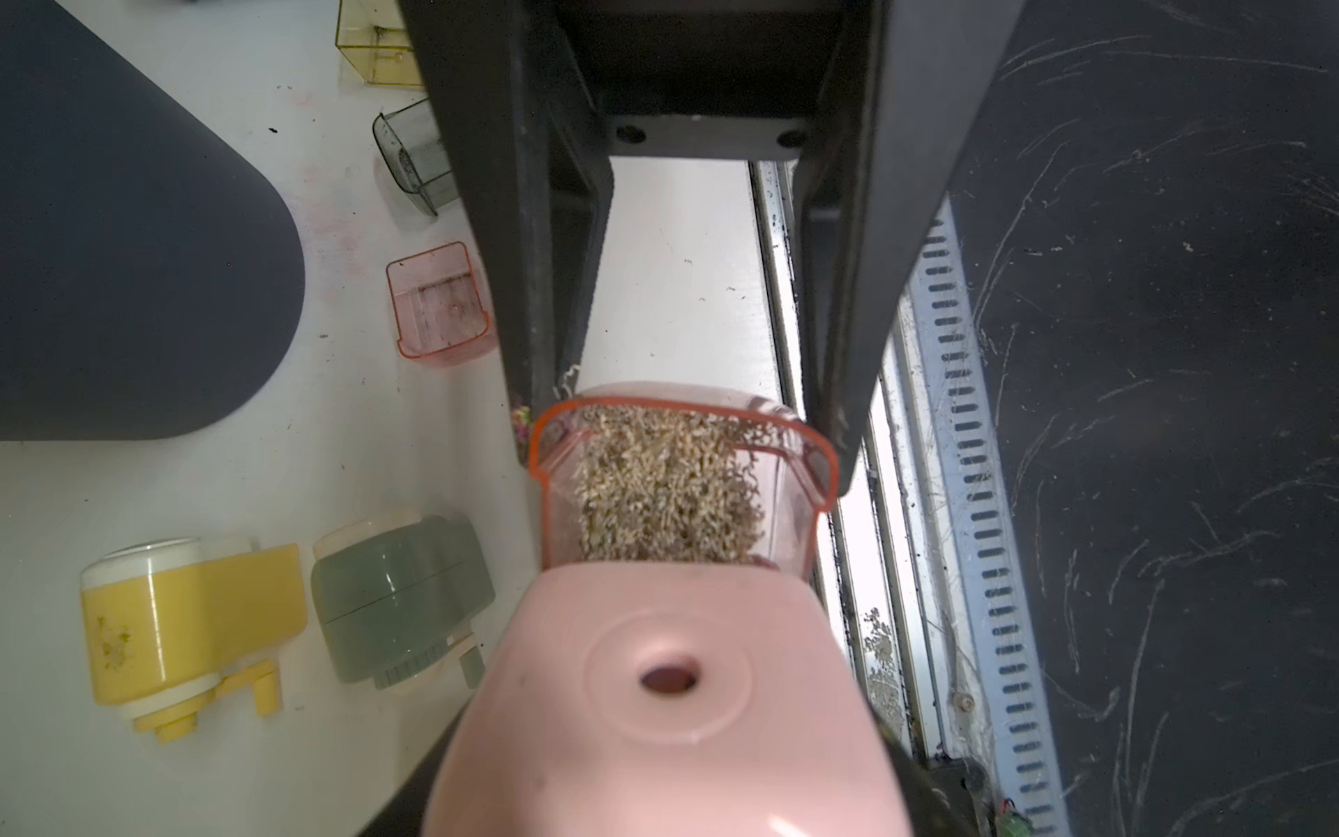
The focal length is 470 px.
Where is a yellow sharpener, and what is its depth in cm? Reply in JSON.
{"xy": [188, 602], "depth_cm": 22.5}
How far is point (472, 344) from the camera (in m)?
0.301
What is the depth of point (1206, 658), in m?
0.292
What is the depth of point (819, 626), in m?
0.070
